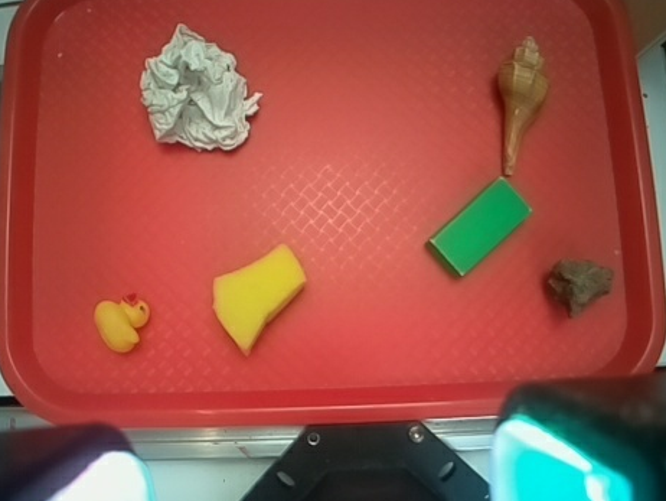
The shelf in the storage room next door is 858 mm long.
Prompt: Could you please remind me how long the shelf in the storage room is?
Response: It is 858 mm long.

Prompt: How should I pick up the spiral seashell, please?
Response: Please grip it gently around its wider part, as the thin end could snap.

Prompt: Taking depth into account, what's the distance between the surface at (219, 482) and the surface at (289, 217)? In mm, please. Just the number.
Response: 169

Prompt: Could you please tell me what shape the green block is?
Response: The green block is a rectangular box shape.

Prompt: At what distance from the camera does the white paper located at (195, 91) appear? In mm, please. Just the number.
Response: 293

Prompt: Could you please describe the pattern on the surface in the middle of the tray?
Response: The middle of the tray has a raised, woven-looking crosshatch texture.

